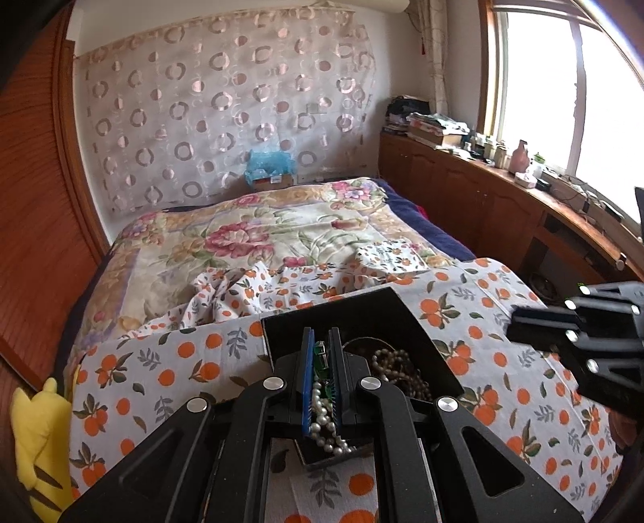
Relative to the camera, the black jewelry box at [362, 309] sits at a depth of 23cm.
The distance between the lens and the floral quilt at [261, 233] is 97cm.
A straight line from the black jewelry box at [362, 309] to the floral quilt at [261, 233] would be 81cm long.
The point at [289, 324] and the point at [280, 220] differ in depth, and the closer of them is the point at [289, 324].
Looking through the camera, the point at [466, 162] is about 118cm away.
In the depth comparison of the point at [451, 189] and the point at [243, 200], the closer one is the point at [243, 200].
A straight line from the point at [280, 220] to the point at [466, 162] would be 114cm long.
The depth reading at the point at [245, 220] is 105cm.
